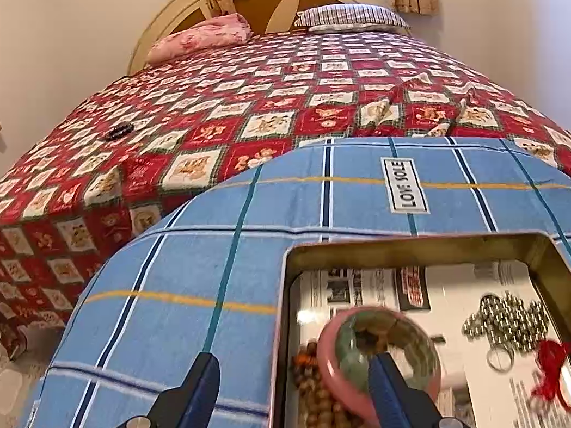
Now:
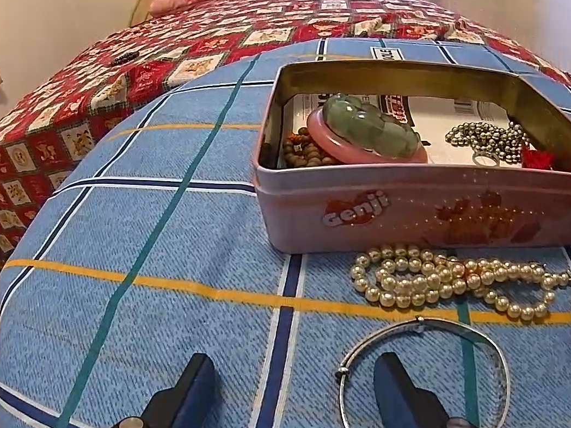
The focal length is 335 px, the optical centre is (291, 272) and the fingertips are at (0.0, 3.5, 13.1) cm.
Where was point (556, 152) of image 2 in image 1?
out of view
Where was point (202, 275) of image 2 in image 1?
out of view
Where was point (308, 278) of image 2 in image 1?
out of view
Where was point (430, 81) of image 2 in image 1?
[451, 252]
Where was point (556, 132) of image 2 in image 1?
out of view
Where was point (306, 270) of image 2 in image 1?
out of view
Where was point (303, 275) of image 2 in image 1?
out of view
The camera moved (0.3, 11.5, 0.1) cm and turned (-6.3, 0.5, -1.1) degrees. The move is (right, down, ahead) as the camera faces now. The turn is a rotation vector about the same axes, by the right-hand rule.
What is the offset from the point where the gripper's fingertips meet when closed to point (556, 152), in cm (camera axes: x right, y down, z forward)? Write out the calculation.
Same point in image 1: out of view, so can't triangulate
Estimated depth ≈ 17.1 cm
Right of the camera ≈ 18.9 cm
Down from the camera ≈ -8.6 cm
Offset = (right, down, depth) - fingertips = (18.9, -8.6, 17.1) - (0.0, 3.5, 13.1) = (18.9, -12.1, 4.0) cm
Between the fingers? no
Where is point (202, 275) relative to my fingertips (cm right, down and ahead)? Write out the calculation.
Same point in image 1: out of view, so can't triangulate
Estimated depth ≈ 15.3 cm
Right of the camera = (x - centre x) * depth / focal length = (202 - 291) * 15.3 / 335 = -4.1 cm
Down from the camera = (y - centre y) * depth / focal length = (275 - 272) * 15.3 / 335 = 0.1 cm
Offset = (right, down, depth) - fingertips = (-4.1, 0.1, 15.3) - (0.0, 3.5, 13.1) = (-4.1, -3.4, 2.2) cm
Between the fingers? no
